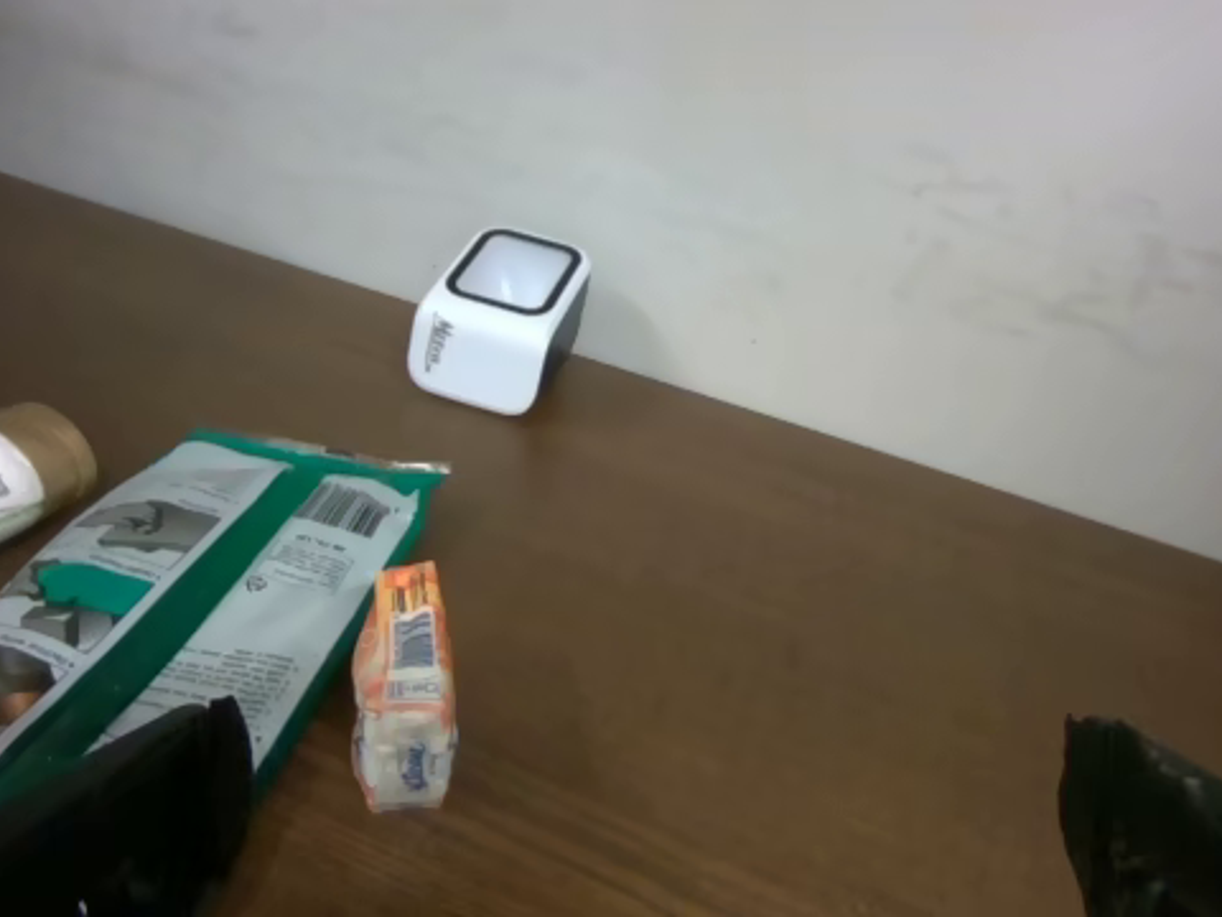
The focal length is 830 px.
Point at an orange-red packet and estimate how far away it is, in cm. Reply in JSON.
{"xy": [403, 750], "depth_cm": 26.1}
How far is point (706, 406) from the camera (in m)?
0.630
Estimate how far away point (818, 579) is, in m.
0.459
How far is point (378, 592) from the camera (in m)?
0.299
